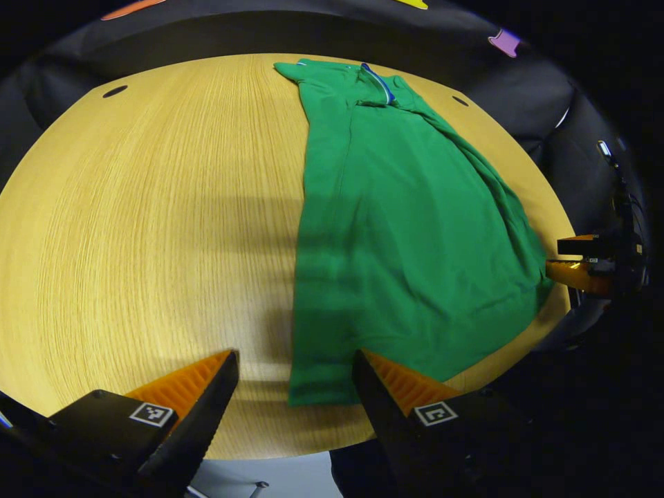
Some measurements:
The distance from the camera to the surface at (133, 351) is 84 mm.
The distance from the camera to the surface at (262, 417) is 96 mm.
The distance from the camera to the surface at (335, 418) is 107 mm.
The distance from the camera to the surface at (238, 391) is 98 mm.
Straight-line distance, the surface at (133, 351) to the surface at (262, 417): 98 mm.
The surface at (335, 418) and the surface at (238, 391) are 69 mm apart.
